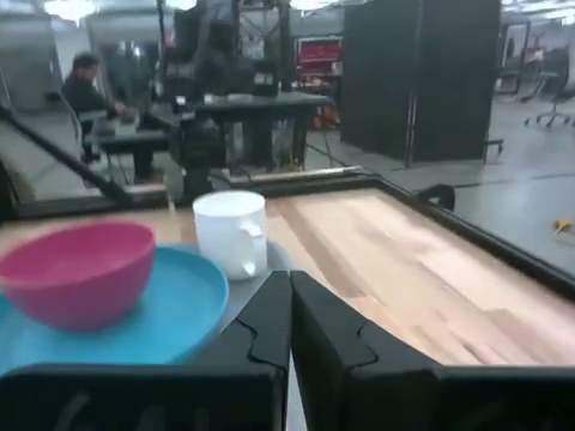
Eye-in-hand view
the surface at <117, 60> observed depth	11 ft
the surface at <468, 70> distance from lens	13 ft
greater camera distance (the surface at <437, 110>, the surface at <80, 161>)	the surface at <437, 110>
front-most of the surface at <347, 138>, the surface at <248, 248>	the surface at <248, 248>
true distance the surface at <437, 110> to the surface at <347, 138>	4 ft
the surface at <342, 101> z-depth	16 ft
